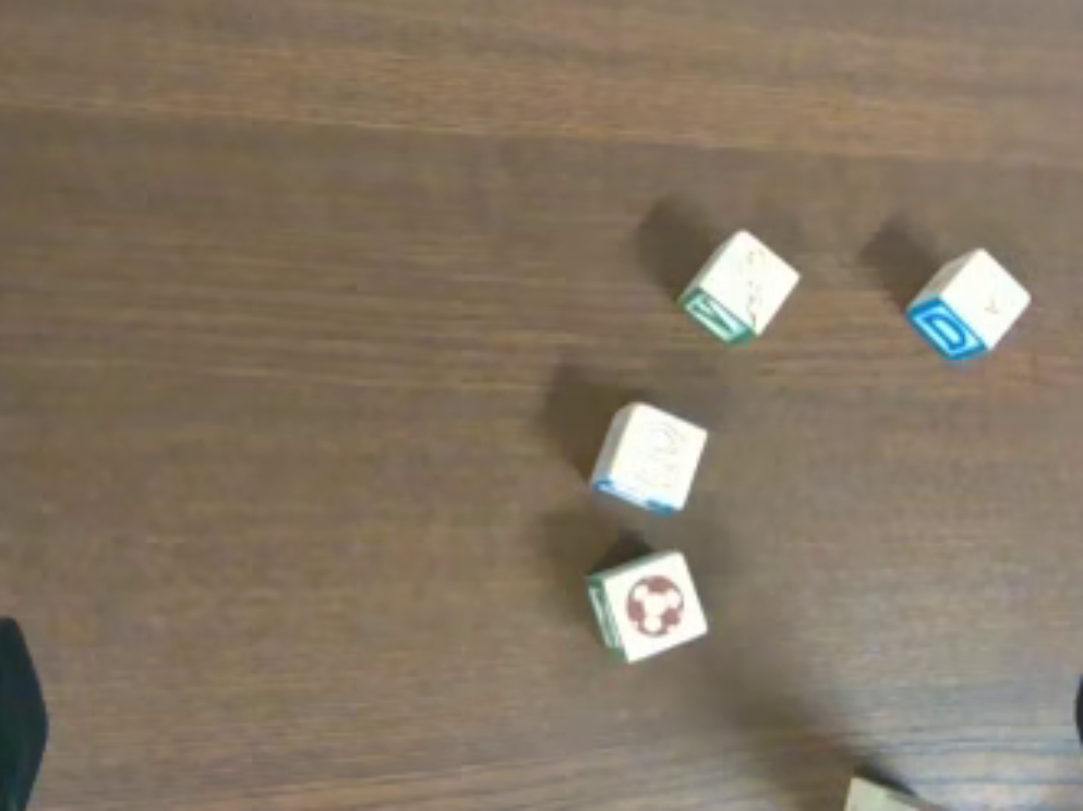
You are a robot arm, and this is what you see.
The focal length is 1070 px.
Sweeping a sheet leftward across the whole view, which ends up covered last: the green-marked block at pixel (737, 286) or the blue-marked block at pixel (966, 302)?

The green-marked block.

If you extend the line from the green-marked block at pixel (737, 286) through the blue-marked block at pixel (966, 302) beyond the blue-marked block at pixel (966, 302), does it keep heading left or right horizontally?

Right.

